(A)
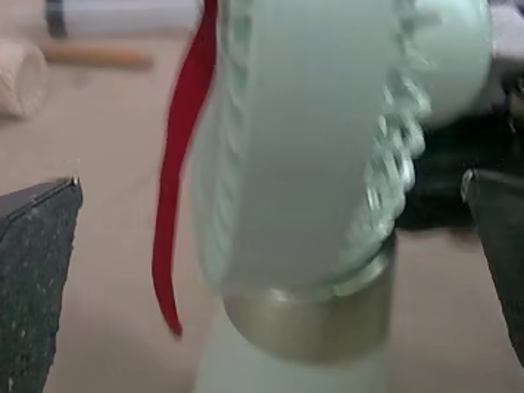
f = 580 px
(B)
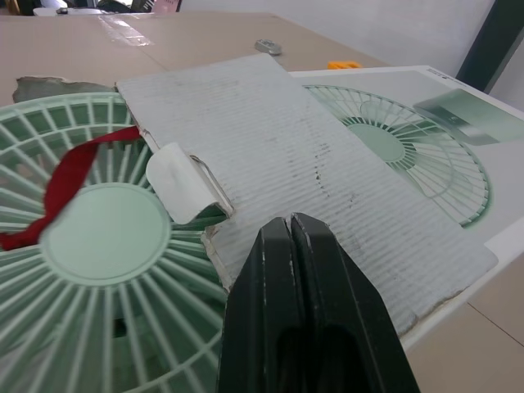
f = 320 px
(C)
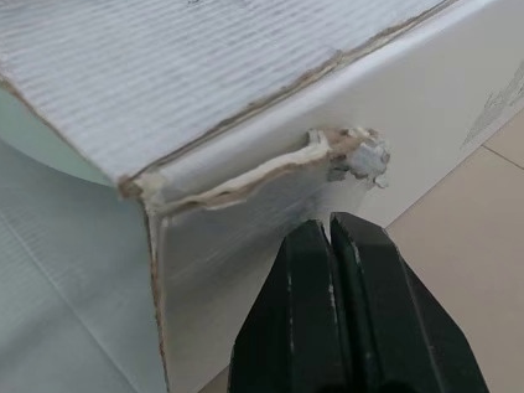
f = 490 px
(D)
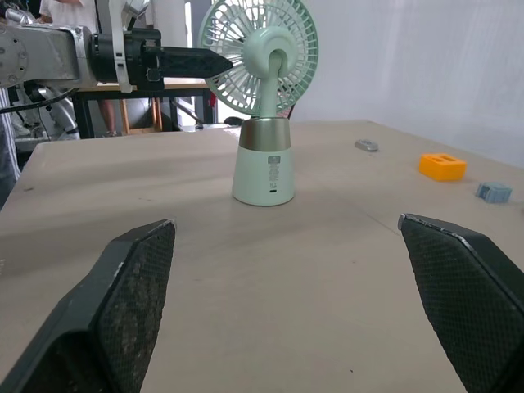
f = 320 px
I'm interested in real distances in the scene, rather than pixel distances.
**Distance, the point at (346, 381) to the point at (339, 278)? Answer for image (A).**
Straight line: 4.4 centimetres.

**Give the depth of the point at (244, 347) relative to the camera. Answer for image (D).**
It's about 20.4 centimetres away.

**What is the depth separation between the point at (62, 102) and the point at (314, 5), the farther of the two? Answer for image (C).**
By about 2.0 centimetres.

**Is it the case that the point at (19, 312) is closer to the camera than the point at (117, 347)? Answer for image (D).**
no

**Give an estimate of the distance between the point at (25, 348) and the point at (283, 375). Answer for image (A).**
They're about 14.0 centimetres apart.

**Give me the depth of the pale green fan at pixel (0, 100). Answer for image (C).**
I'd say 8.1 centimetres.

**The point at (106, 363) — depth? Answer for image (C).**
Around 12.6 centimetres.

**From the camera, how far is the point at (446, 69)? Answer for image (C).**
It's about 10.4 centimetres away.

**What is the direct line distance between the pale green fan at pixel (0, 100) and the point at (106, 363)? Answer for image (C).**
Best guess: 7.4 centimetres.

